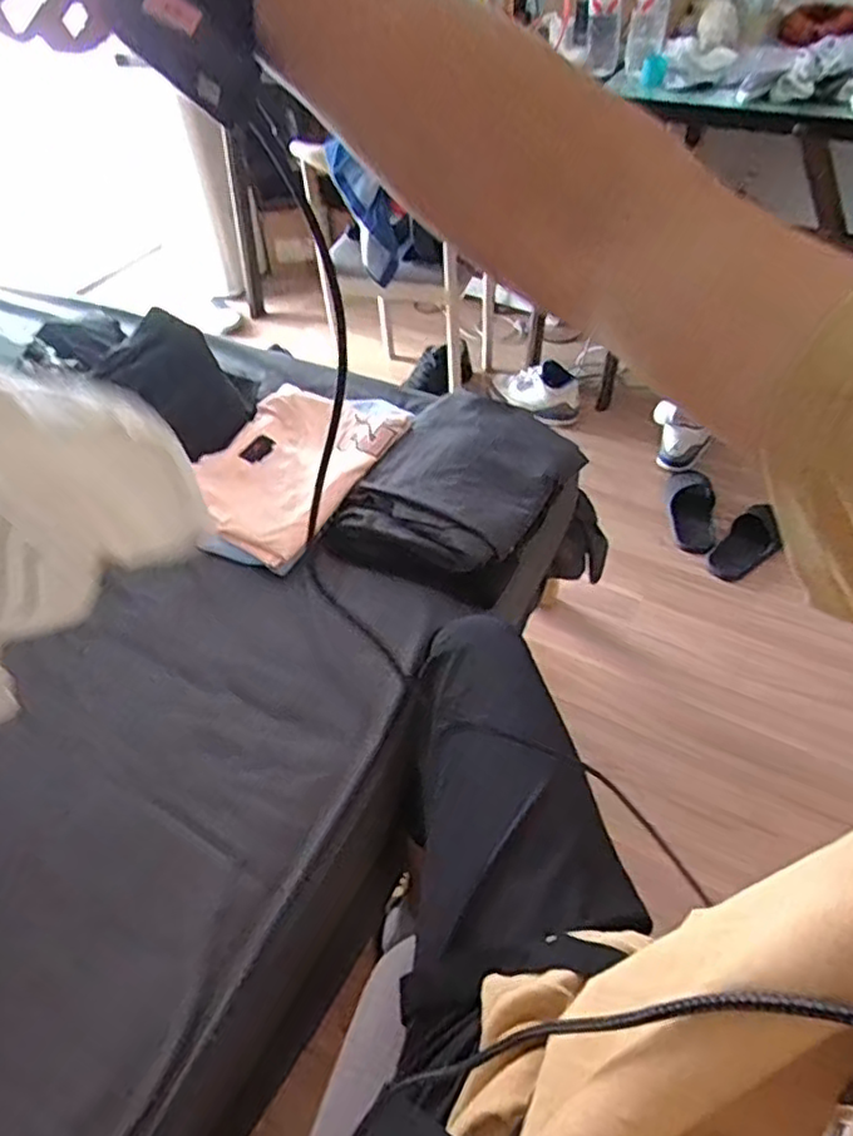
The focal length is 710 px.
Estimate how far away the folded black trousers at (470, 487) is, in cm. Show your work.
Opposite edges: (532, 416), (399, 577)
True size ≈ 30.7 cm
Apparent size = √((532 - 399)² + (577 - 416)²) = 209 px
Depth = focal length · true size / apparent size = 710 · 30.7 / 209 = 104.3 cm
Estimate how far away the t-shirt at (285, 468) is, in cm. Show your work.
Opposite edges: (373, 399), (236, 561)
True size ≈ 33.4 cm
Apparent size = √((373 - 236)² + (561 - 399)²) = 212 px
Depth = focal length · true size / apparent size = 710 · 33.4 / 212 = 111.9 cm
